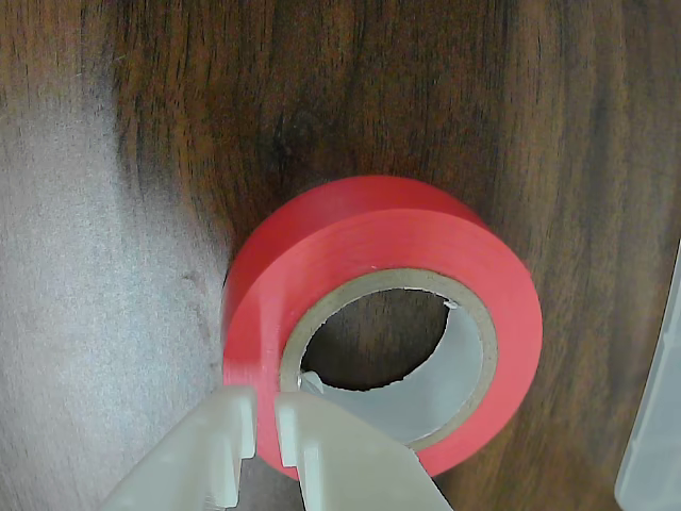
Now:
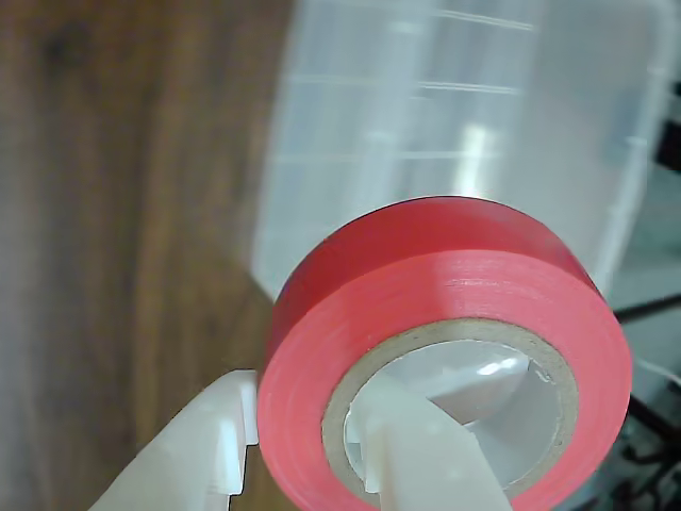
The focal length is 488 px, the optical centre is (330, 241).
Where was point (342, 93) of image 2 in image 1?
out of view
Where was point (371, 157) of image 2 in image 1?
out of view
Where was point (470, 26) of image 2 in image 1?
out of view
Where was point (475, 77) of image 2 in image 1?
out of view
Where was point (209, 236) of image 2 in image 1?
hidden
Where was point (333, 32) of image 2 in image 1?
out of view
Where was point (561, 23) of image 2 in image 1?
out of view
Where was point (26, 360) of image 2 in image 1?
out of view
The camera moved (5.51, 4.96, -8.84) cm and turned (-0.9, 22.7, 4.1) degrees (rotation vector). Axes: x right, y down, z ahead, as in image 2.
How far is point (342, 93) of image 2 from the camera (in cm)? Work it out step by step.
Same point in image 1: out of view, so can't triangulate
Estimated depth ≈ 23.9 cm
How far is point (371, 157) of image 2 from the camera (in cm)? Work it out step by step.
Same point in image 1: out of view, so can't triangulate
Estimated depth ≈ 26.3 cm
